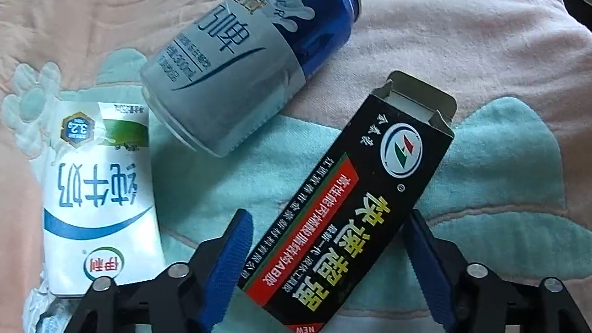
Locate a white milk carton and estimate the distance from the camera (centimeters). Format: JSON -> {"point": [101, 193], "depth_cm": 10.1}
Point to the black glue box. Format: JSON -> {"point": [349, 207]}
